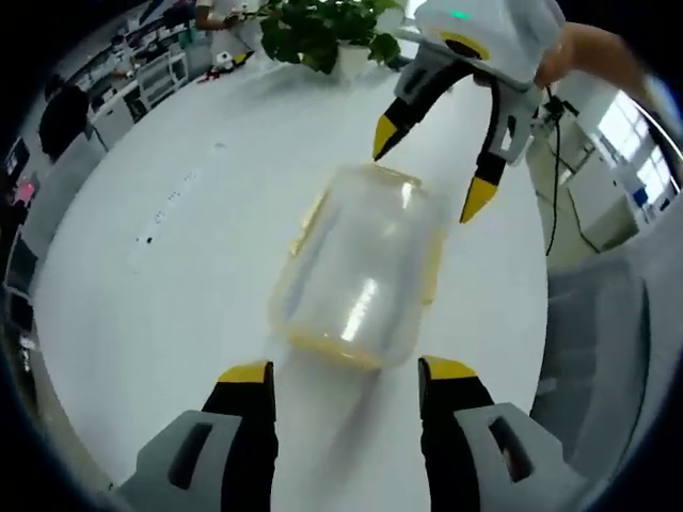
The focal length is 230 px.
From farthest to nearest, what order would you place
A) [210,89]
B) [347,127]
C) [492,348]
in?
1. [210,89]
2. [347,127]
3. [492,348]

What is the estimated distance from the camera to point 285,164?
310 mm

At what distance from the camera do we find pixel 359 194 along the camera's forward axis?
0.29 m

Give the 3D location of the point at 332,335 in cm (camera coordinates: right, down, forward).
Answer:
(-1.5, 7.8, 21.4)

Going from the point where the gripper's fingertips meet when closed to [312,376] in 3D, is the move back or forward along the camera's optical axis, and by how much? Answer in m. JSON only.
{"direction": "forward", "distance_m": 0.071}

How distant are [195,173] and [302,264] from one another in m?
0.26

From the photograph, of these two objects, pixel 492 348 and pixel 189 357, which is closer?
pixel 189 357

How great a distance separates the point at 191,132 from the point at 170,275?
13.63 inches

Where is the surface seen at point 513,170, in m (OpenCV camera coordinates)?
(0.360, -0.186, 0.365)

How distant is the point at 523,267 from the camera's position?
0.26 m

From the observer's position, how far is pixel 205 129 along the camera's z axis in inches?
14.11

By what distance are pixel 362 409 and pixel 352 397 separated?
16mm

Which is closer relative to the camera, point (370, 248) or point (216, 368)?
point (216, 368)

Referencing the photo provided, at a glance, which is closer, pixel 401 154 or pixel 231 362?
pixel 231 362

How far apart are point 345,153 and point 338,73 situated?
0.986 feet

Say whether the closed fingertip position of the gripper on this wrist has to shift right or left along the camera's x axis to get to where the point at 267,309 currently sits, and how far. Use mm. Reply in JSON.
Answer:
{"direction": "left", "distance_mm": 80}

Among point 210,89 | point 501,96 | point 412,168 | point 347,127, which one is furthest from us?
point 210,89

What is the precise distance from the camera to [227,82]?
1.596 ft

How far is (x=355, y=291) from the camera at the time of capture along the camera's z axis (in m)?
0.24

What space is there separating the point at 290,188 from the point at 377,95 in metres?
0.36

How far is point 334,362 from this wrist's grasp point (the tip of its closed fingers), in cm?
9.5

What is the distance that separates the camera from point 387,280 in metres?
0.24

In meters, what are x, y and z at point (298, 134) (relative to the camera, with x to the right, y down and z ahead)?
(-0.084, -0.209, 0.344)

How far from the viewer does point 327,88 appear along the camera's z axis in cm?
44.4

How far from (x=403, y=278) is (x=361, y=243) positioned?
63 millimetres

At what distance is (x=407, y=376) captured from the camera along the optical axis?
20.0 cm

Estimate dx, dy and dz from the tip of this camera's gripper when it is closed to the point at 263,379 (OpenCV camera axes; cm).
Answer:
(-3.6, 0.5, -3.7)
